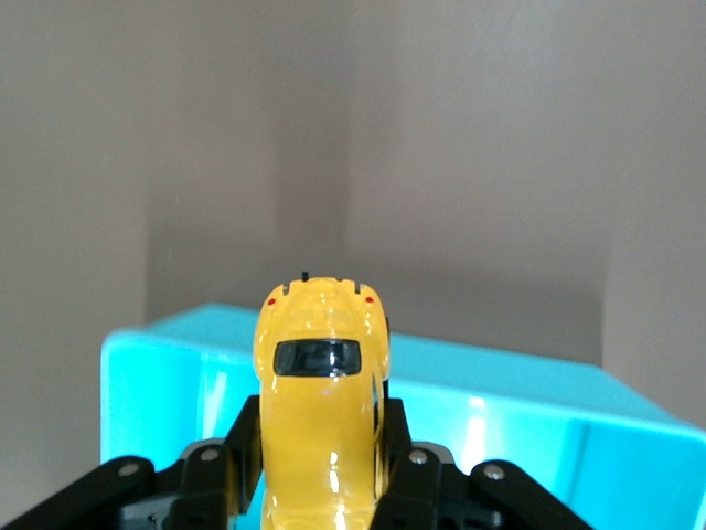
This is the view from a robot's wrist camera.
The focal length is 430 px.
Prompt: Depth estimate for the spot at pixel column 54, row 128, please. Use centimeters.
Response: 31.1cm.

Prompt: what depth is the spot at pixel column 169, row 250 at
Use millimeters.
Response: 318mm.

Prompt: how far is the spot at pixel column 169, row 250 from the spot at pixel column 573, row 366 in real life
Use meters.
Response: 0.303m.

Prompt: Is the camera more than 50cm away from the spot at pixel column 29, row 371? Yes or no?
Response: No.

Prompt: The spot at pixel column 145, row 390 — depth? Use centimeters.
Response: 26.4cm.

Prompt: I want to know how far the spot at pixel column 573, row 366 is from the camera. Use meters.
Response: 0.297m.

